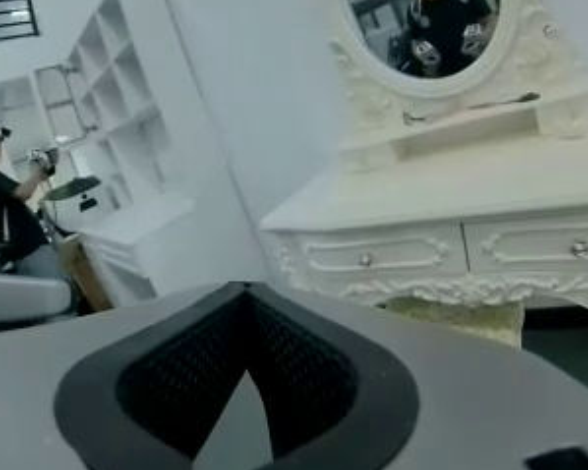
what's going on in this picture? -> a gripper's camera is looking at an ornate cream vanity with a mirror in a pale room, with white shelves and a person off to the left.
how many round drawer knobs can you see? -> there are two knobs.
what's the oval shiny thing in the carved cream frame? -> a mirror
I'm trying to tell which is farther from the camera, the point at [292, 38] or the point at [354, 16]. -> the point at [292, 38]
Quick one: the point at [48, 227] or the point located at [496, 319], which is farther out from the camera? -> the point at [48, 227]
